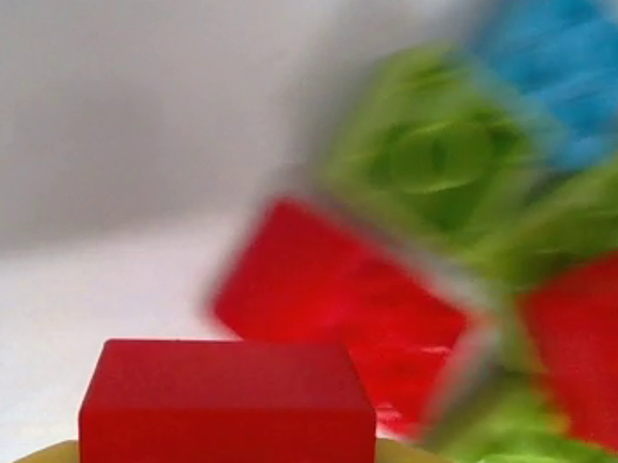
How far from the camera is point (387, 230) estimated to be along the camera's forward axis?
157mm

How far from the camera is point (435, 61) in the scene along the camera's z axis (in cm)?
13.8

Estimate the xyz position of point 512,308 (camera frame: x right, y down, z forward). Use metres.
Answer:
(0.043, 0.017, 0.157)

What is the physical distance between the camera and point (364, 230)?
6.10 inches

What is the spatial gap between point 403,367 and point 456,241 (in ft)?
0.094

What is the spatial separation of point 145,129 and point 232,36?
1.06 inches

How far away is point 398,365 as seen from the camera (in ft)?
0.488

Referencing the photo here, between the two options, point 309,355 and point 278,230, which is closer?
point 309,355

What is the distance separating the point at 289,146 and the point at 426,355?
0.173 feet

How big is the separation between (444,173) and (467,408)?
0.195 feet

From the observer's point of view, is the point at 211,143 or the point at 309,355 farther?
the point at 211,143

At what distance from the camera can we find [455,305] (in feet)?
0.498

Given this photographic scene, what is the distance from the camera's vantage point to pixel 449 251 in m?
0.144

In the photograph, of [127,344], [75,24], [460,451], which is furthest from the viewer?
[460,451]

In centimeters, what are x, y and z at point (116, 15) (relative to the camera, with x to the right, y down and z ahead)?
(-3.9, -4.4, 13.9)

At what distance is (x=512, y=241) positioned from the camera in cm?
16.1

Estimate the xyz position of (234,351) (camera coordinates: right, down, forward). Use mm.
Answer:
(-9, 14, 84)

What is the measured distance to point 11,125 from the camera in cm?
13.6

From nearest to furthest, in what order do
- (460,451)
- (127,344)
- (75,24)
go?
(127,344) → (75,24) → (460,451)

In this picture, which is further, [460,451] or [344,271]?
[460,451]

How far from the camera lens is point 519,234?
162mm

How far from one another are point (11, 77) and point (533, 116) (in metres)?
0.107
